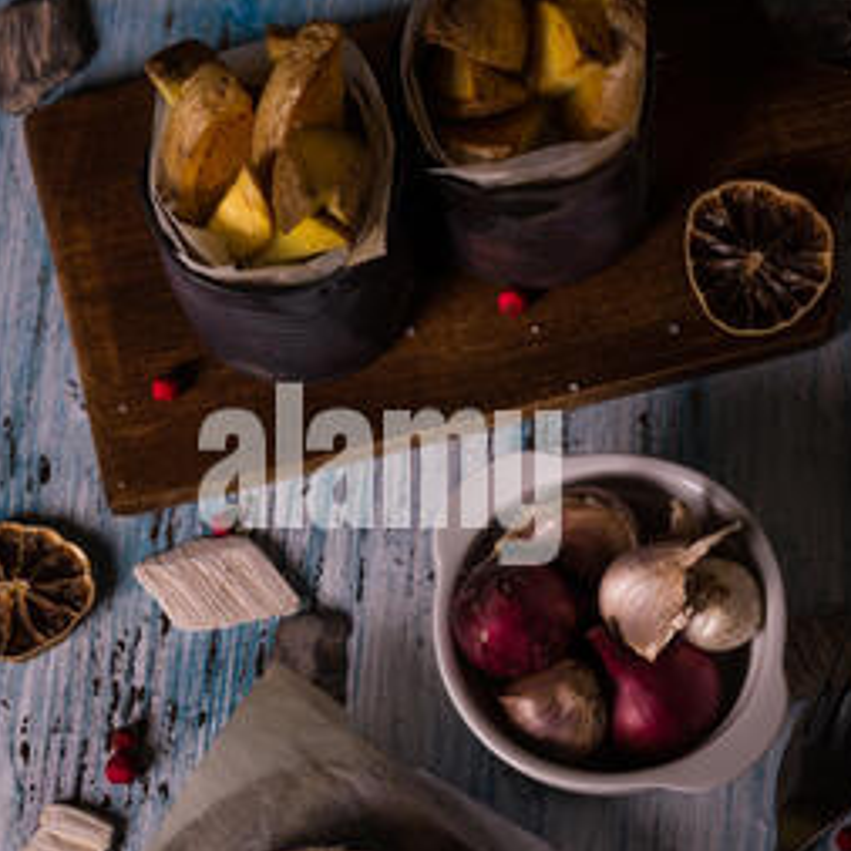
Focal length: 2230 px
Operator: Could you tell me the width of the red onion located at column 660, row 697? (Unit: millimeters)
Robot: Roughly 50 millimetres.
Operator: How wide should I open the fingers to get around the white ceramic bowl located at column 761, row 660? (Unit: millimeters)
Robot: Roughly 134 millimetres.
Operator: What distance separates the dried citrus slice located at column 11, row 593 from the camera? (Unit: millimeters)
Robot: Roughly 835 millimetres.
